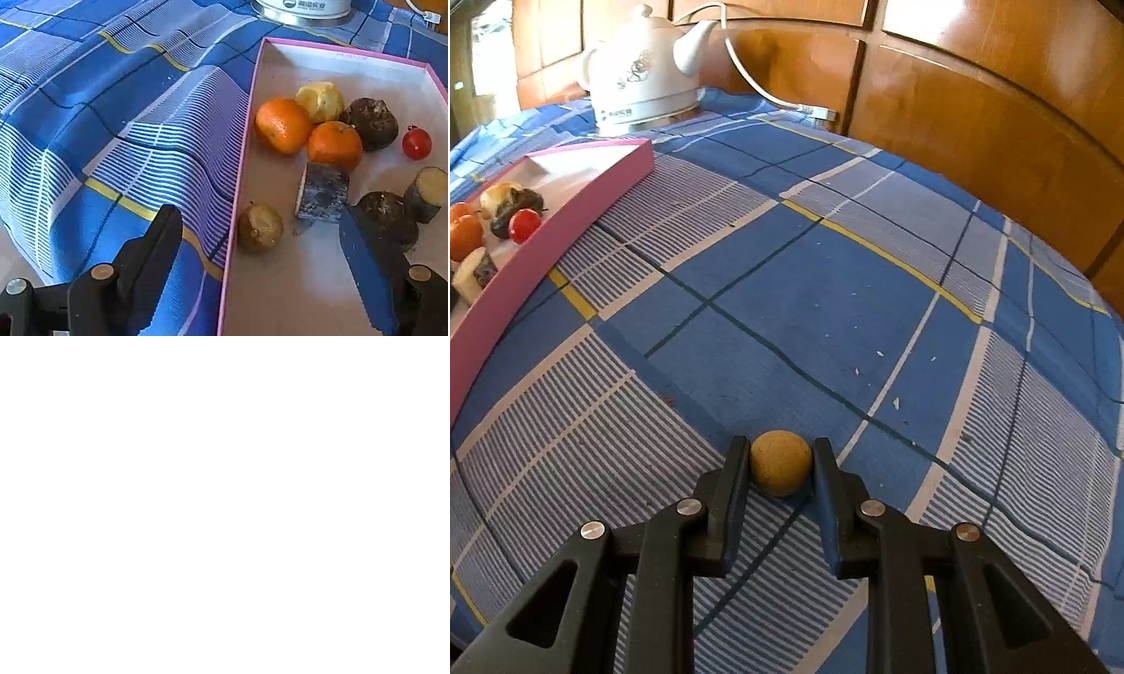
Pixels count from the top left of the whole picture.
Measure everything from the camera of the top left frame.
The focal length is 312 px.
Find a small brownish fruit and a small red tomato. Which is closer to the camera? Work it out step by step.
Small brownish fruit: pixel (259, 226), depth ~ 16.3 cm
Small red tomato: pixel (416, 143), depth ~ 22.7 cm
Compare the depths: 16.3 < 22.7
Closer: small brownish fruit
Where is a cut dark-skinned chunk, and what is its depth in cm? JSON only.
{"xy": [322, 190], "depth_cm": 17.2}
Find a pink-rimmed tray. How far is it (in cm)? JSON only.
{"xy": [439, 119], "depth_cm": 27.2}
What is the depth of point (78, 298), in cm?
6.0
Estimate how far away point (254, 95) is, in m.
0.248
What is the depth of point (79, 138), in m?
0.212
